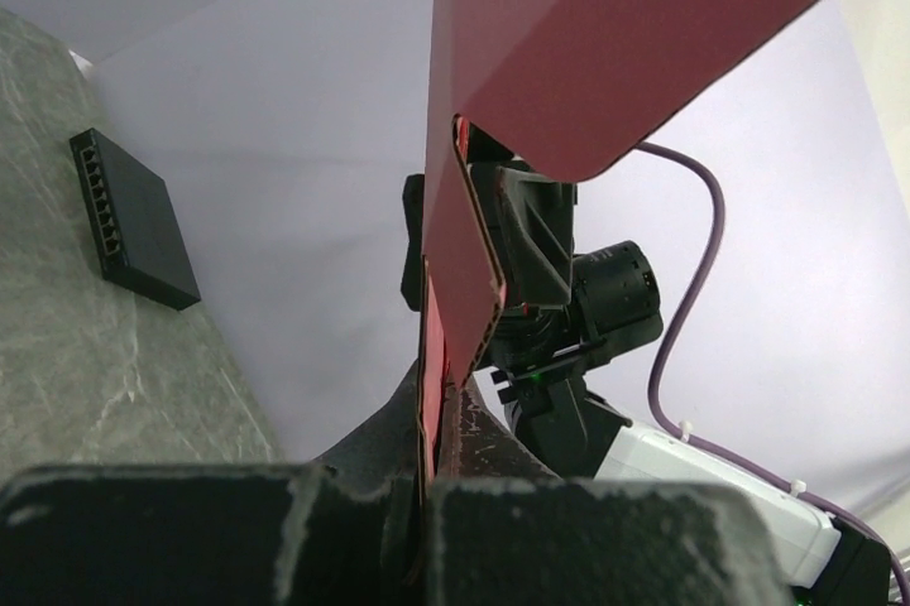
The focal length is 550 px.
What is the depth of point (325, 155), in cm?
66.3
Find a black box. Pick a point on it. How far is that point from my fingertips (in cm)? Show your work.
Where the fingertips would meet: at (446, 370), depth ≈ 14.9 cm
Black box: at (144, 259), depth ≈ 48.3 cm
Forward = object depth − fingertip depth = 48.3 − 14.9 = 33.4 cm
Right of the fingertips ≈ -28.3 cm
Down from the fingertips ≈ -5.9 cm
Straight-line distance = √(forward² + right² + down²) = √(33.4² + (-28.3)² + (-5.9)²) = 44.2 cm
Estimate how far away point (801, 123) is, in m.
0.702
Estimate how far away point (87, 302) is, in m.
0.423
